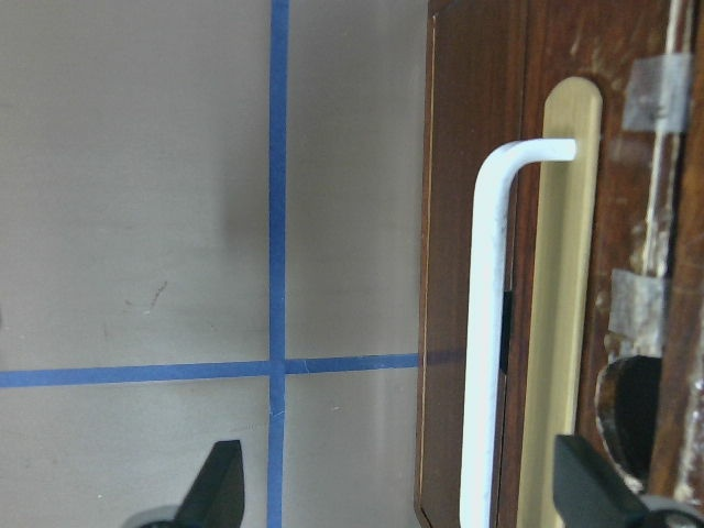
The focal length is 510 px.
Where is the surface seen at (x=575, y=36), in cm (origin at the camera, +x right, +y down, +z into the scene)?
(7.5, -7.8, 17.3)

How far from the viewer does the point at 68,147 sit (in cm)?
27.8

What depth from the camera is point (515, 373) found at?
0.698 feet

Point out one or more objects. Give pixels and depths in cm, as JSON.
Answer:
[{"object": "white handle", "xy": [490, 330], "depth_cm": 17.8}]

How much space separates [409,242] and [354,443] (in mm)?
143

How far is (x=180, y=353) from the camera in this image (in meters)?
0.312

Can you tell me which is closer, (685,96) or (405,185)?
(685,96)

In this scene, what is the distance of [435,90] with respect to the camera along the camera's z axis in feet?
0.988

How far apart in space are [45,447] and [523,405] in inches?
10.86

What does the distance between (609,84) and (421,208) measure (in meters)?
0.176

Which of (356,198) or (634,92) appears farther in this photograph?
(356,198)

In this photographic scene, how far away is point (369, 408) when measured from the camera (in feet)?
1.140

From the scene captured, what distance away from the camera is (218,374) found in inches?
12.60

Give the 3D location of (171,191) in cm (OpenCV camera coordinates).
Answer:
(-10.6, -4.3, 29.4)

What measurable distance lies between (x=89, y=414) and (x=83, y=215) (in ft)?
0.393

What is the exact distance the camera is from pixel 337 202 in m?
0.317

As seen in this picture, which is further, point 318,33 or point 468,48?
point 318,33

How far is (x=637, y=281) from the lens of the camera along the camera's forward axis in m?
0.149
